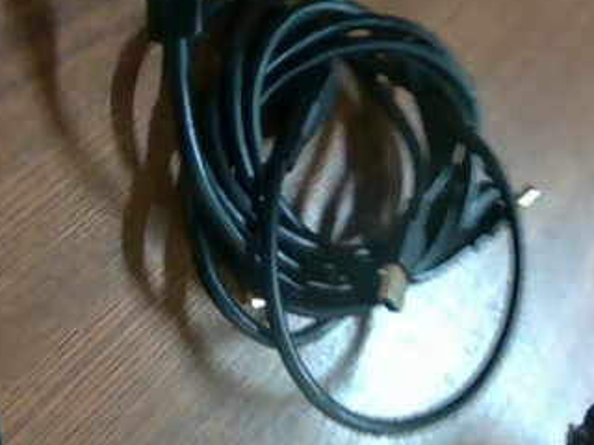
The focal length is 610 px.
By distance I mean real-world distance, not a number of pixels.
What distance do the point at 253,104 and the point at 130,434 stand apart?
4.37 inches

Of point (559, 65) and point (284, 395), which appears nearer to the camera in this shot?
point (284, 395)

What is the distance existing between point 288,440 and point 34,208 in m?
0.117

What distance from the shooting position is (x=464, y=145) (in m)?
0.231

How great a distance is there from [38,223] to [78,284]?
22 millimetres

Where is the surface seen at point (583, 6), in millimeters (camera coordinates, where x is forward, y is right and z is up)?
(342, 165, 124)

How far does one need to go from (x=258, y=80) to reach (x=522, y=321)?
179mm

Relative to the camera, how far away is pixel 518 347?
287mm

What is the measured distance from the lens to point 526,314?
11.48 inches

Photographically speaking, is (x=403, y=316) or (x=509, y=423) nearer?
(x=403, y=316)

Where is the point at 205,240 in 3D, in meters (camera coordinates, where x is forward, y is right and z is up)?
(0.196, -0.030, -0.006)

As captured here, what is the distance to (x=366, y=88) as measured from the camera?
0.816ft

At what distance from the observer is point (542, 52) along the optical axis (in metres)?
0.318

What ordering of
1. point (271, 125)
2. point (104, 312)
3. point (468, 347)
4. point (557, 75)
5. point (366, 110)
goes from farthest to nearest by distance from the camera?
point (557, 75)
point (468, 347)
point (366, 110)
point (271, 125)
point (104, 312)

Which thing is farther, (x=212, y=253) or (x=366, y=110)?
(x=366, y=110)

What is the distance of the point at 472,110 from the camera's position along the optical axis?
238 millimetres

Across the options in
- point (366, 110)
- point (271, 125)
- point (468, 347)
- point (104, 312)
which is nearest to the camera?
point (104, 312)

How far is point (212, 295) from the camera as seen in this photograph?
0.649ft

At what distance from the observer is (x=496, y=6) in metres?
0.300

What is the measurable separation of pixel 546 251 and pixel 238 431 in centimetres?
18.5

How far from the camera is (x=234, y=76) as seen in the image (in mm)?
195

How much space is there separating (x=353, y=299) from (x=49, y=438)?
102mm

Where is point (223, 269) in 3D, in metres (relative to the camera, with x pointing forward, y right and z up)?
(0.204, -0.025, -0.016)
